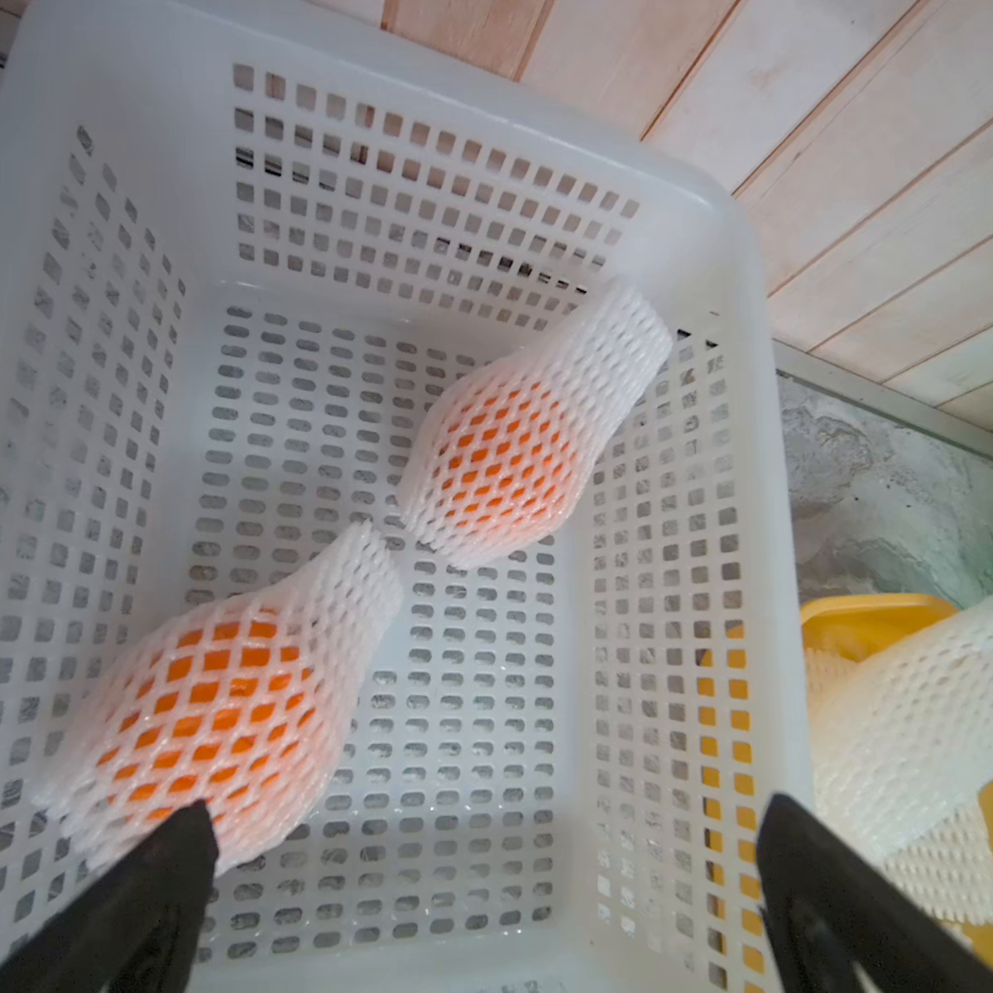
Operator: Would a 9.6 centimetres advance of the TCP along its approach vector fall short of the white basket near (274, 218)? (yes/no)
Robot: Yes.
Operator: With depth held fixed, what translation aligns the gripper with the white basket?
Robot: Left: 8.6 centimetres and up: 8.4 centimetres.
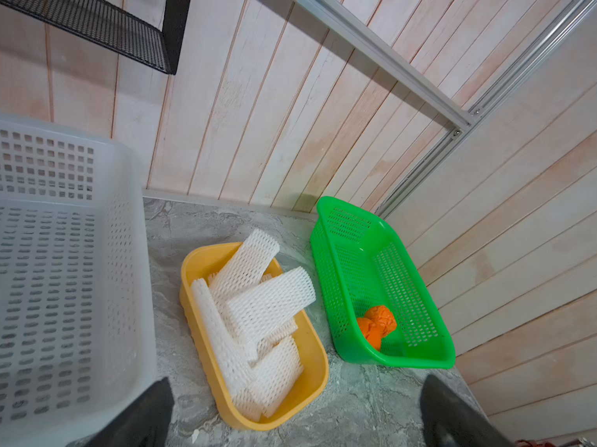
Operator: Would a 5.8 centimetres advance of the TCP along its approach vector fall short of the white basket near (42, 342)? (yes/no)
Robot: Yes.
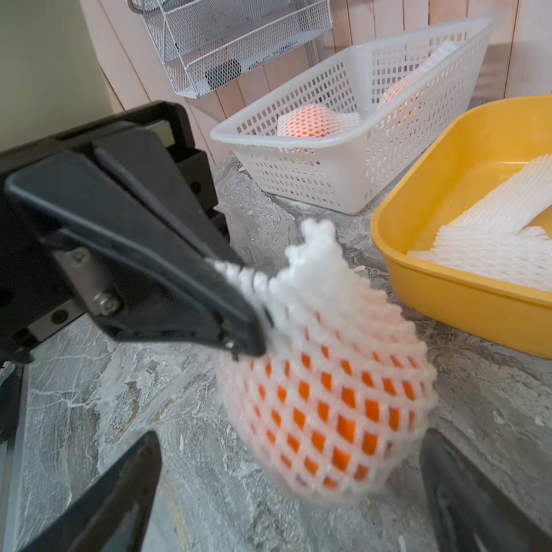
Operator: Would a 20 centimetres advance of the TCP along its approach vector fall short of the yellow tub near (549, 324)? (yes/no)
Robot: No.
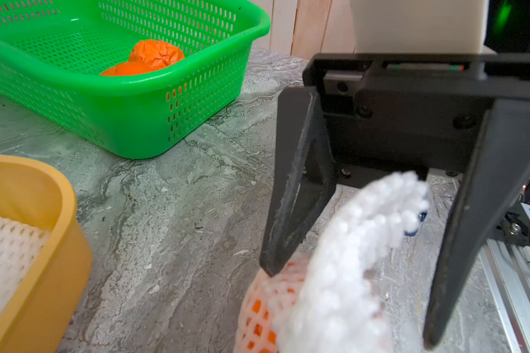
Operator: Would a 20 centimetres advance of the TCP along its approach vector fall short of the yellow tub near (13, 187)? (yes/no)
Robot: No.
